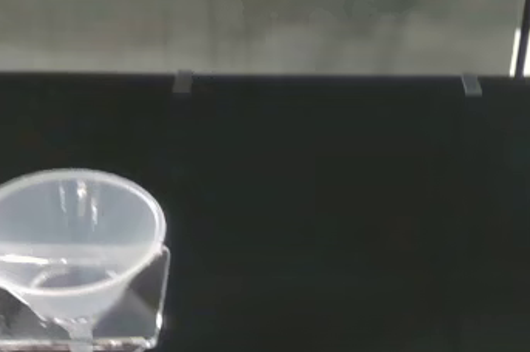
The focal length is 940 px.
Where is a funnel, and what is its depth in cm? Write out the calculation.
Pixel: (59, 236)
Edges: (27, 304), (150, 195)
Span in the image = √((150 − 27)² + (304 − 195)²) = 164 px
Real span ≈ 7.8 cm
Distance from the camera = focal length × real span / span in the image = 940 × 7.8 / 164 = 44.7 cm
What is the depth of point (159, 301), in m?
0.453
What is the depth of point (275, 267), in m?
0.765
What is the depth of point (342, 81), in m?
1.005
